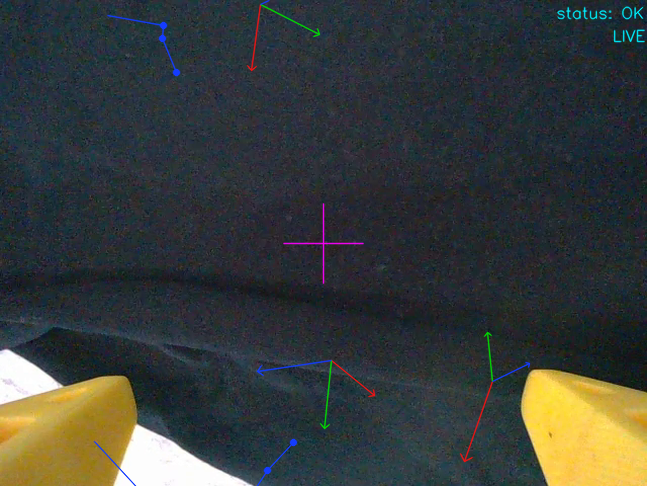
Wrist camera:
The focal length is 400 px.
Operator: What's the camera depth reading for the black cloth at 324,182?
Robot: 182 mm.
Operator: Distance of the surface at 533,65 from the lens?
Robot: 152 mm.
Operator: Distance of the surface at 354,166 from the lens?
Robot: 177 mm.
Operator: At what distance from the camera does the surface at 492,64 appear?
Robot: 157 mm.
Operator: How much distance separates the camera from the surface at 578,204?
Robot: 145 mm.
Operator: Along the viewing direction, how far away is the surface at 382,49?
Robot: 174 mm.
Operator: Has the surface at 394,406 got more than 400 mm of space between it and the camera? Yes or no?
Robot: No.
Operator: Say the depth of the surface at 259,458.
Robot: 191 mm.
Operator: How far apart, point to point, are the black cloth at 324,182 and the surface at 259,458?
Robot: 136 mm.
